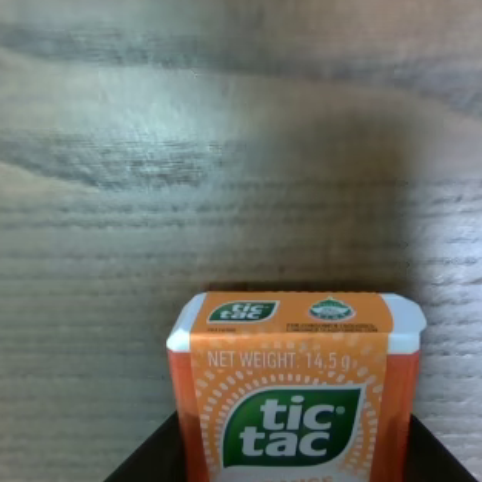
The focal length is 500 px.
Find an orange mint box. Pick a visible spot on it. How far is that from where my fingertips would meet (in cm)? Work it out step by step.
Where the fingertips would meet: pixel (286, 443), depth ≈ 9.6 cm
Orange mint box: pixel (293, 362), depth ≈ 7.7 cm
Ahead = object depth - fingertip depth = 7.7 - 9.6 = -1.9 cm
Right of the fingertips ≈ 0.1 cm
Down from the fingertips ≈ -2.0 cm
Distance = √(ahead² + right² + down²) = √((-1.9)² + 0.1² + (-2.0)²) = 2.8 cm
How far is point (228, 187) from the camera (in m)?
0.089
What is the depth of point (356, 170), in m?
0.088
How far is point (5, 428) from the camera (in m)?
0.105
